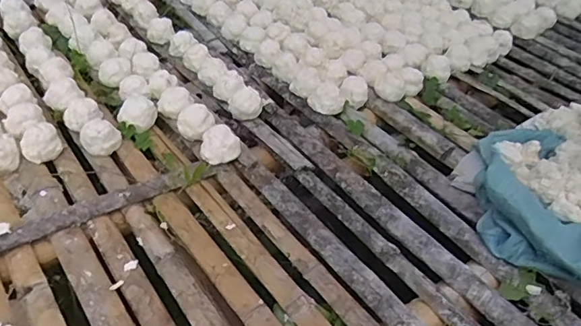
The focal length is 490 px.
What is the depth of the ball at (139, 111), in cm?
100.7
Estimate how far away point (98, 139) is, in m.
0.922
